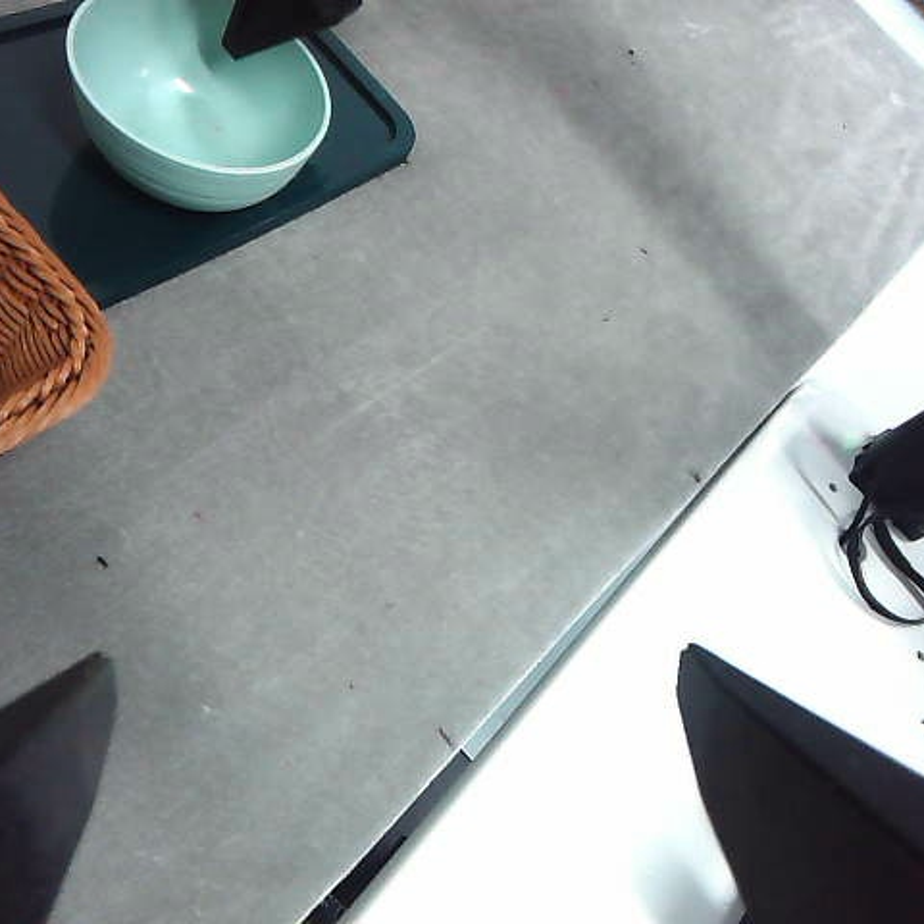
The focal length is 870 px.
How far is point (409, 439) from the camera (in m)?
0.430
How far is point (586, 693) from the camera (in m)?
0.406
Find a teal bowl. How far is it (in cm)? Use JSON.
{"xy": [206, 129], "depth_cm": 46.2}
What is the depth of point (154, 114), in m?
0.453
